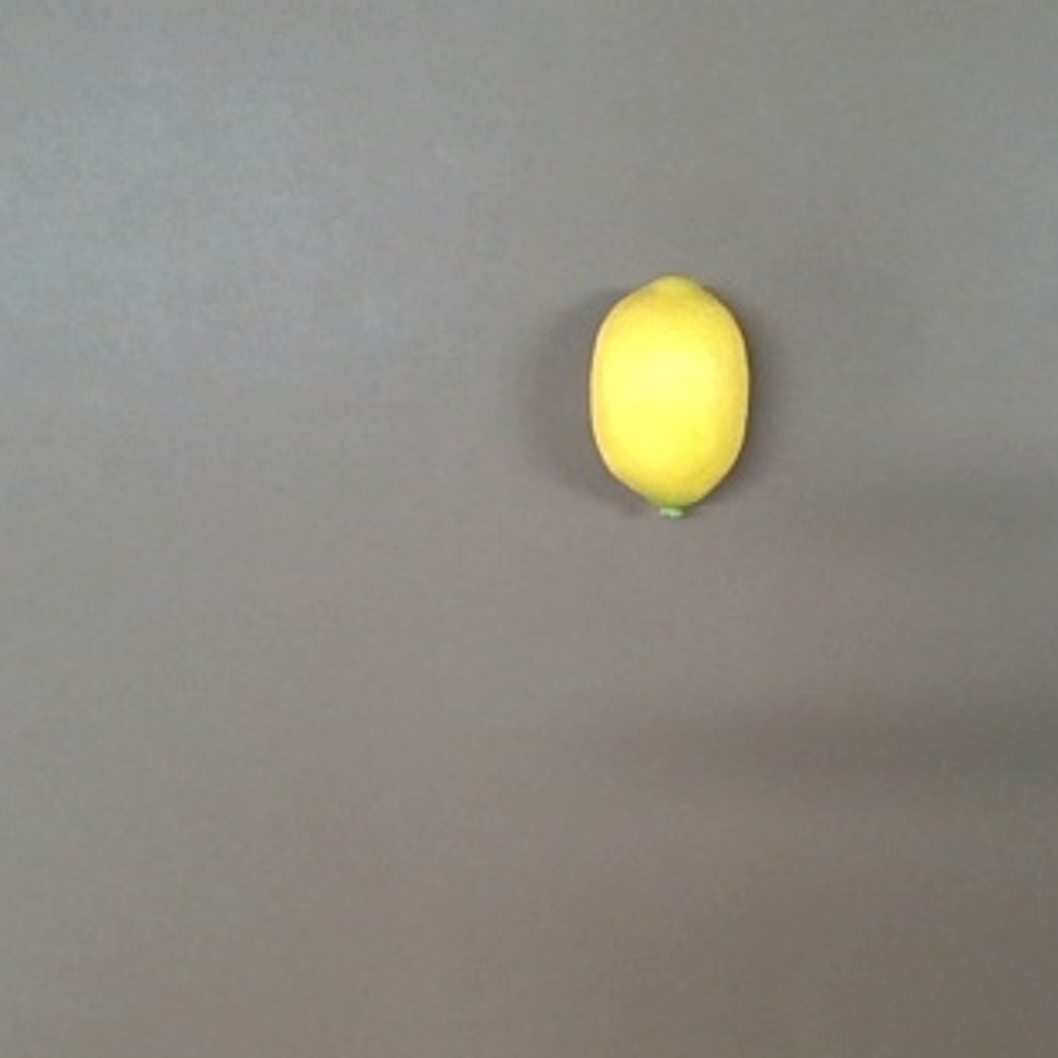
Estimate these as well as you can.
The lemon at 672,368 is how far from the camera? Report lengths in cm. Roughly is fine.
49 cm.
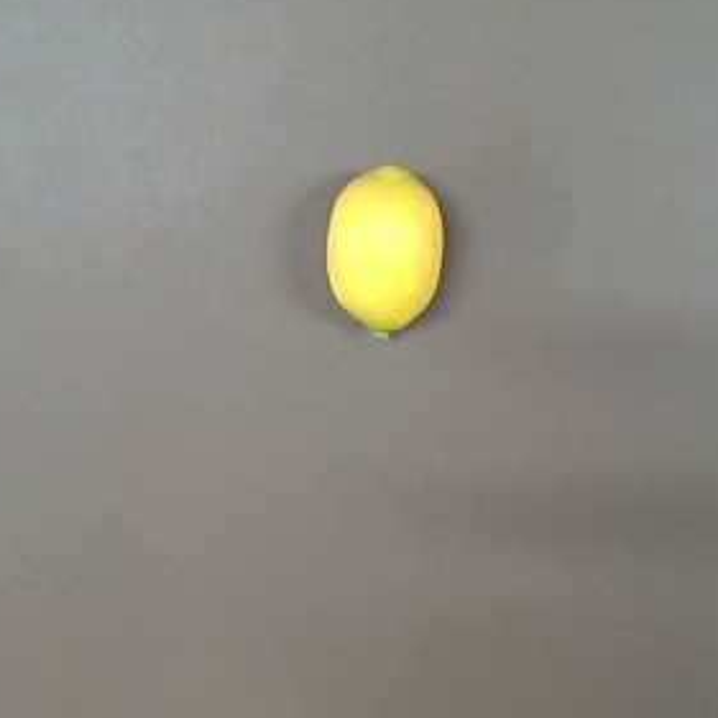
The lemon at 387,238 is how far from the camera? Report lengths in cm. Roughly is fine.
51 cm.
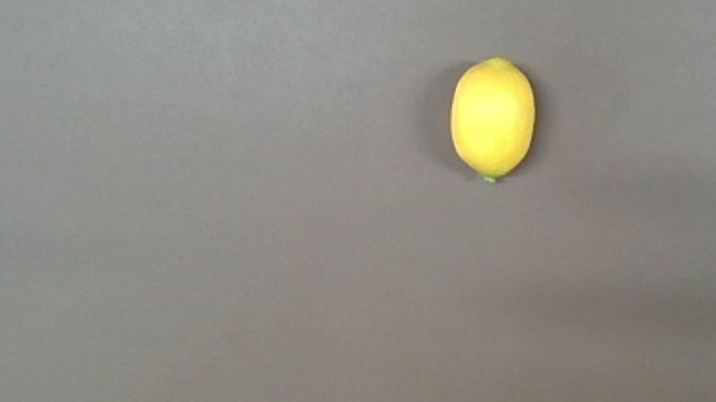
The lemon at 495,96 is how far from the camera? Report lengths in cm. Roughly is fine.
51 cm.
